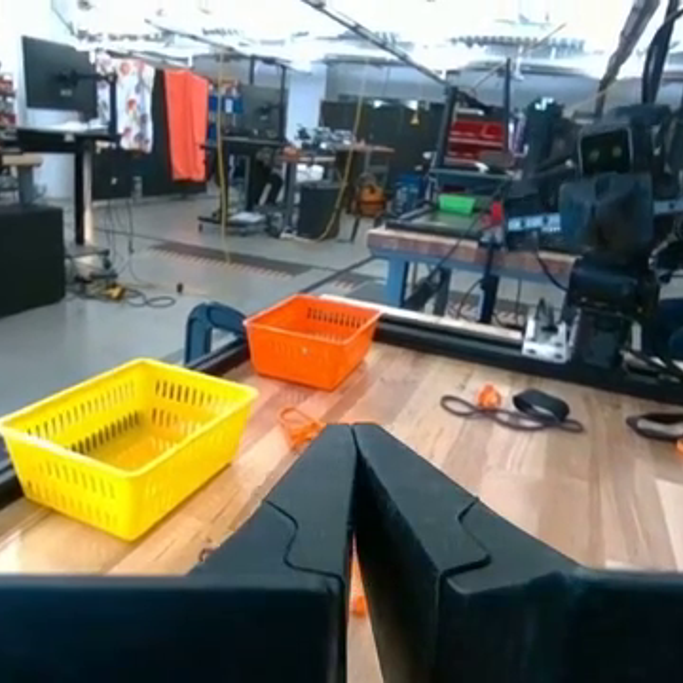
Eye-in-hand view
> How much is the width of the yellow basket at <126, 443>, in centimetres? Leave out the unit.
16.6
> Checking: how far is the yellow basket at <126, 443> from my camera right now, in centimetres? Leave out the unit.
48.3
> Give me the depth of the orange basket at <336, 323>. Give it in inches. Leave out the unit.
30.4
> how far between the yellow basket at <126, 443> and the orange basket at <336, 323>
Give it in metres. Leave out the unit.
0.358
